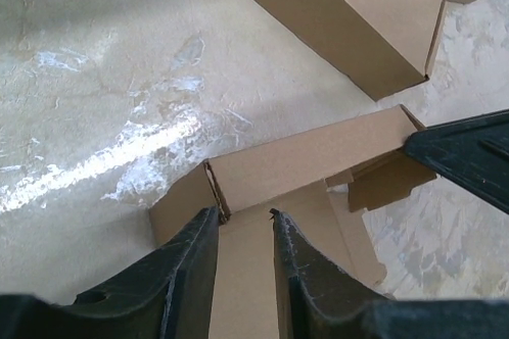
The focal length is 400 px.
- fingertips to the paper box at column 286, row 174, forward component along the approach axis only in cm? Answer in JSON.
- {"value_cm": 2}
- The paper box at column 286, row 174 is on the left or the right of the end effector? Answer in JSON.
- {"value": "right"}
